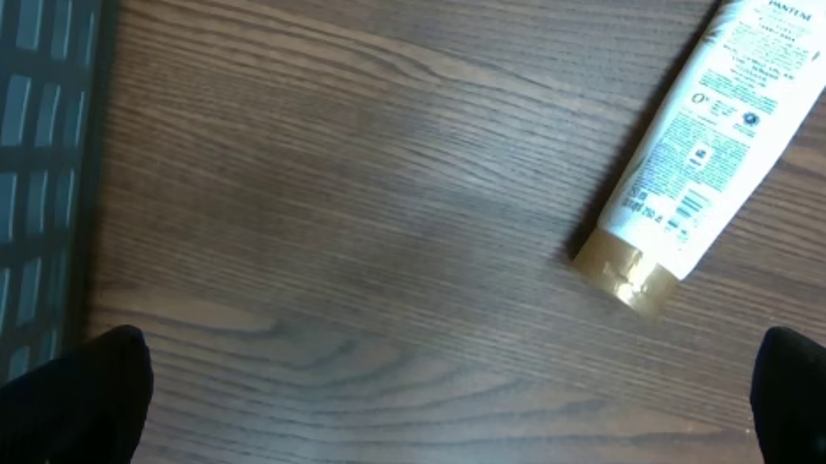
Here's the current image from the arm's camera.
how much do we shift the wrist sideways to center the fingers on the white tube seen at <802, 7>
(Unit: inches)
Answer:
7.2in right.
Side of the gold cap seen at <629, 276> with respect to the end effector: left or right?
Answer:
Right.
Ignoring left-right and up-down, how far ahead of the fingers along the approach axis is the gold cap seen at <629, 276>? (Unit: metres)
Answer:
Roughly 0.147m.
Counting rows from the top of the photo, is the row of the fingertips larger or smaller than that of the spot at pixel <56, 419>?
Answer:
Smaller.
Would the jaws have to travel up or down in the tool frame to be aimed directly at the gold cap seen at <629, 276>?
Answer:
Down.
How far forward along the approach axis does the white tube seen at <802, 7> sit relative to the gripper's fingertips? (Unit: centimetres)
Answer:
Roughly 22.3cm.
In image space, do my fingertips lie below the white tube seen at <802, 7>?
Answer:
Yes.
